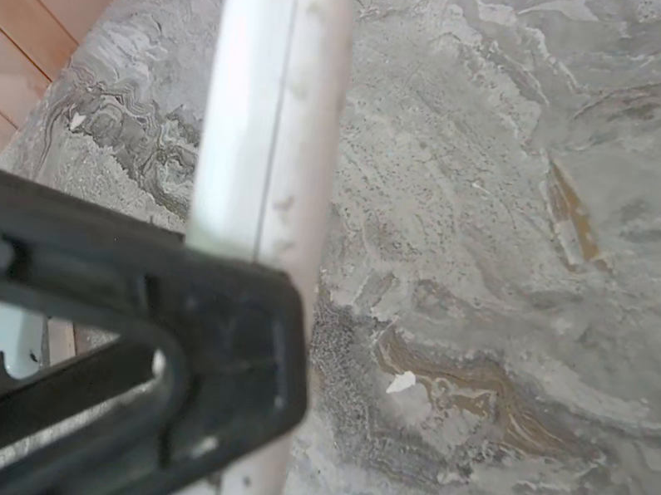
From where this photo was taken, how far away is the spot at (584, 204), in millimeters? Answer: 256 millimeters
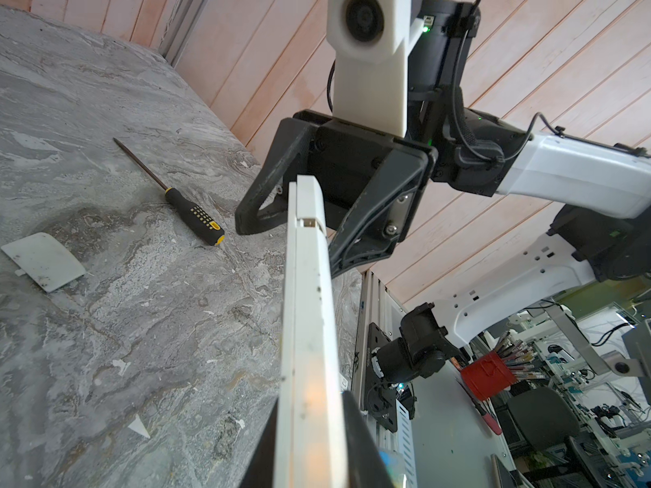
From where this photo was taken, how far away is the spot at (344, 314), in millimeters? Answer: 541 millimeters
